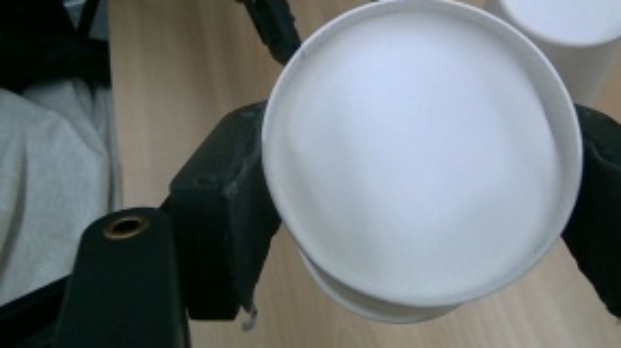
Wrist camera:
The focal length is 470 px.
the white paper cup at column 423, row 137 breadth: 5.4 cm
